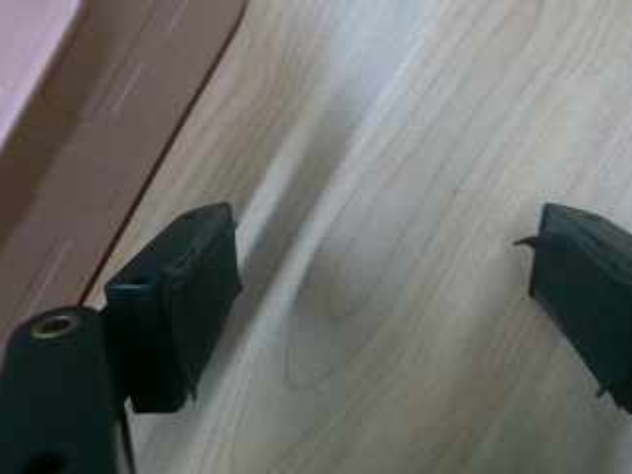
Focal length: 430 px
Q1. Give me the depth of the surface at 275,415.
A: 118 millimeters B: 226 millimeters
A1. A

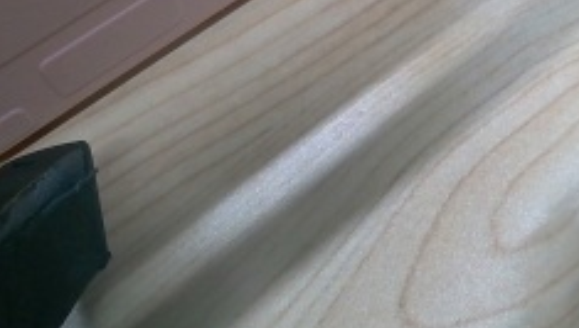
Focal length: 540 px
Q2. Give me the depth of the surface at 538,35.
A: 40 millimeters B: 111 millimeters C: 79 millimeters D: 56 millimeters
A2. B

